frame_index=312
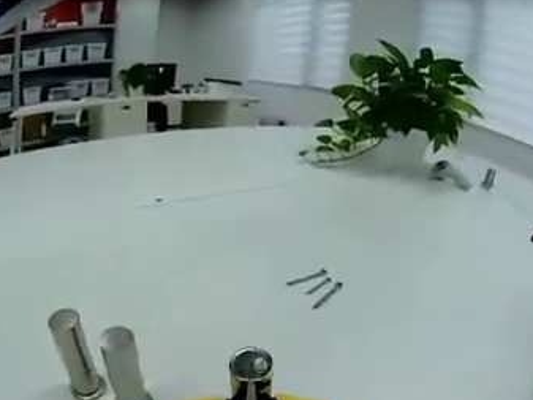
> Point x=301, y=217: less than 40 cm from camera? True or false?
false
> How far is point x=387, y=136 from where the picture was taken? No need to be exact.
around 80 cm
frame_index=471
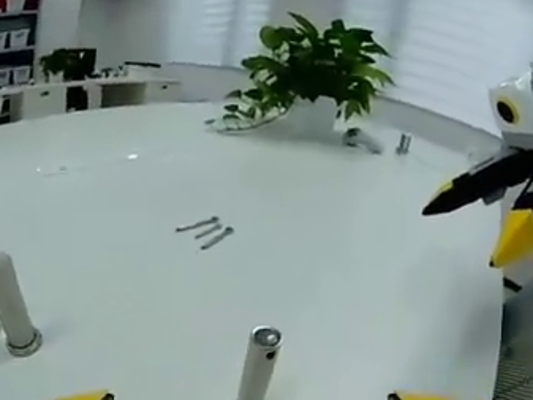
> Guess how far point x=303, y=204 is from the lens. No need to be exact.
around 45 cm
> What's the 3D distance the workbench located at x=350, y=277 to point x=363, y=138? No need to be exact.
around 73 cm
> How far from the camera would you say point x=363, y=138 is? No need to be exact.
around 96 cm
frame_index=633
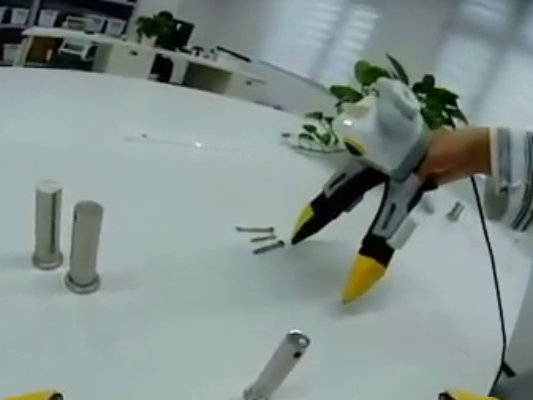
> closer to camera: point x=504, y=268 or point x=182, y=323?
point x=182, y=323
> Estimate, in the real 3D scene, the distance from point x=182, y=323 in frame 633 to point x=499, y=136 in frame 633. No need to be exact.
around 34 cm
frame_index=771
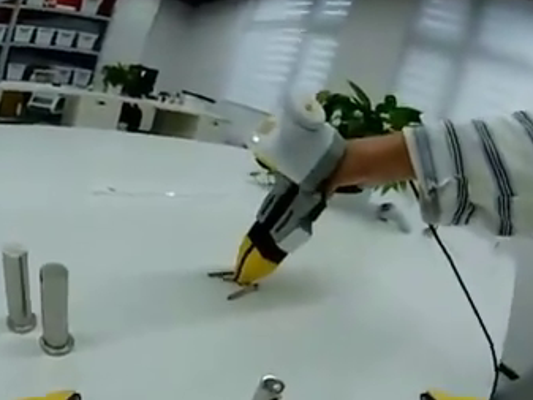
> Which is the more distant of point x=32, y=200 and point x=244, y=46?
point x=244, y=46
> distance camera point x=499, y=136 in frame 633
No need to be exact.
around 28 cm
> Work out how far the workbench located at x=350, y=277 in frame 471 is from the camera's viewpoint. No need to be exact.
around 30 cm
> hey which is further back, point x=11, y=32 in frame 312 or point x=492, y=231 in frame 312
point x=11, y=32 in frame 312
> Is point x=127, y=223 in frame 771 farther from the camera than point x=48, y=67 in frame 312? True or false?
false
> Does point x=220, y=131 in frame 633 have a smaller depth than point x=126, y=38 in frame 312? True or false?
true
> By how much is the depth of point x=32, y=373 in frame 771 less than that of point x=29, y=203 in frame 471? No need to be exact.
18 cm
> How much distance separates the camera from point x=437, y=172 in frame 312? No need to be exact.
around 88 cm
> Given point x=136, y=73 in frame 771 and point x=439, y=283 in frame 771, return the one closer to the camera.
point x=439, y=283 in frame 771
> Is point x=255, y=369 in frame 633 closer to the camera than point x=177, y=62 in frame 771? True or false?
true
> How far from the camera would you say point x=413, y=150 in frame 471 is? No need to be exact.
around 120 cm
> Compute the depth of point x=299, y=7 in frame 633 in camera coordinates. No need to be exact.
around 366 cm
